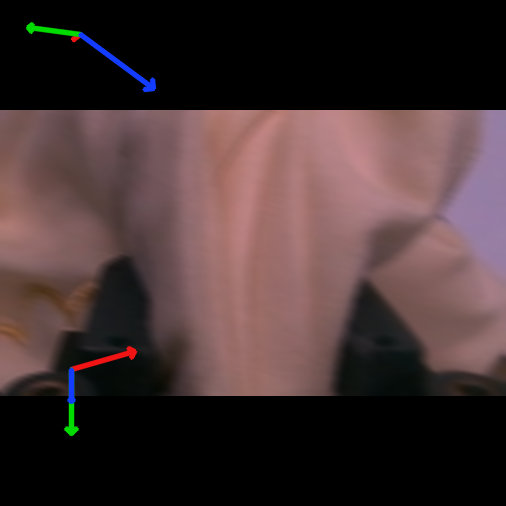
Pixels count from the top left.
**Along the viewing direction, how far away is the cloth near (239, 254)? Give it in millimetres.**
84

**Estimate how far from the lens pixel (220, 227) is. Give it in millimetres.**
84

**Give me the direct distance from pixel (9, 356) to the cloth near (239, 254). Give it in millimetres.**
72

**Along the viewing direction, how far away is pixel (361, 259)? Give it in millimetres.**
83

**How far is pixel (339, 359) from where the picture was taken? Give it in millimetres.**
85

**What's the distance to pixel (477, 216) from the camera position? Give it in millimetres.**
329

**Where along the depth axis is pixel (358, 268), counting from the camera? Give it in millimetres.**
83

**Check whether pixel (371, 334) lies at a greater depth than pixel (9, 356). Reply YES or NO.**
NO

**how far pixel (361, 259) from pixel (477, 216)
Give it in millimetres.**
267

